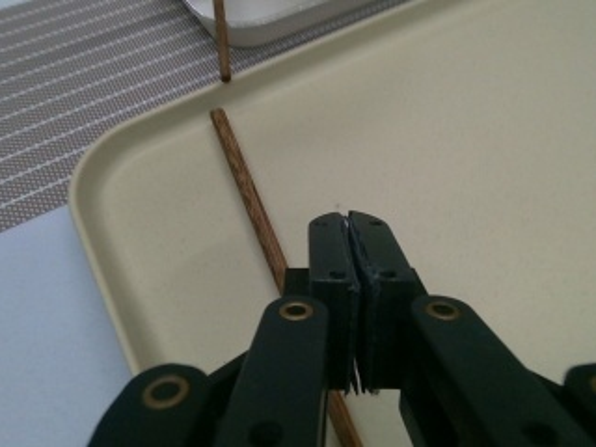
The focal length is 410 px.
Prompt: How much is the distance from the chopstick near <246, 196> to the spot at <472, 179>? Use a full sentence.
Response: In the real scene, the chopstick near <246, 196> and the spot at <472, 179> are separated by 9.4 centimeters, point to point.

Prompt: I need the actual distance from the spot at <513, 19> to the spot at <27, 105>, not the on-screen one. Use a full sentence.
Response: A string stretched from the spot at <513, 19> to the spot at <27, 105> would measure 25.5 centimeters.

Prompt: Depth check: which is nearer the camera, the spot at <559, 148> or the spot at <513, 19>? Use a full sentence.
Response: Between the spot at <559, 148> and the spot at <513, 19>, the lens is nearest to the spot at <559, 148>.

